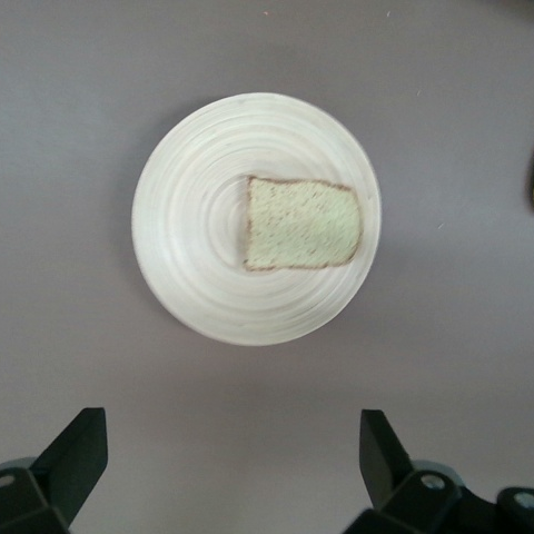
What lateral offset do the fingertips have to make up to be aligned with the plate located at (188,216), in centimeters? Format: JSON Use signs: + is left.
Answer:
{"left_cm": 8}
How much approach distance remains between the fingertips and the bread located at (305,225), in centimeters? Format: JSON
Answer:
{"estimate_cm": 38}
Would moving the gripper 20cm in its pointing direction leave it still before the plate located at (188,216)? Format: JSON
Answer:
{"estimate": true}
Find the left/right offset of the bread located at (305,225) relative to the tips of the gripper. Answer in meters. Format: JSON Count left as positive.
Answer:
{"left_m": -0.07}
